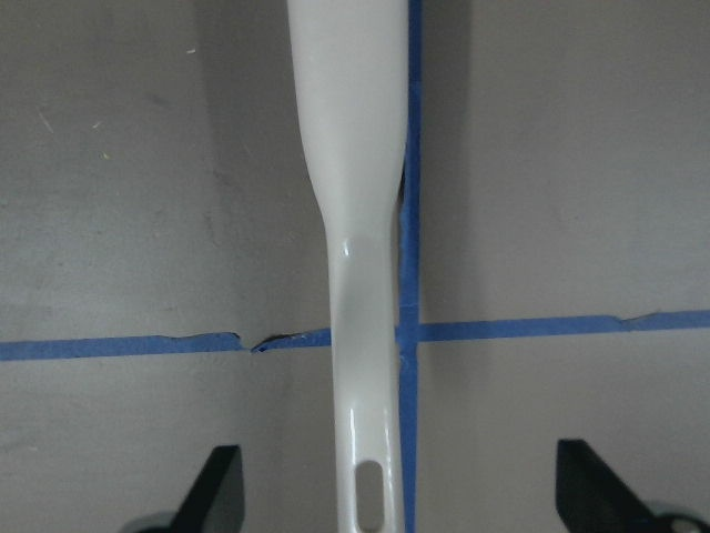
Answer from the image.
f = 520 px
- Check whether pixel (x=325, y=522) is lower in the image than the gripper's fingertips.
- Yes.
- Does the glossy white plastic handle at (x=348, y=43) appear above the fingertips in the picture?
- Yes.
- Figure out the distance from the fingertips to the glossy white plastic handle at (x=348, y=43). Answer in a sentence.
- Distance from the claw tips to the glossy white plastic handle at (x=348, y=43) is estimated at 5.2 in.
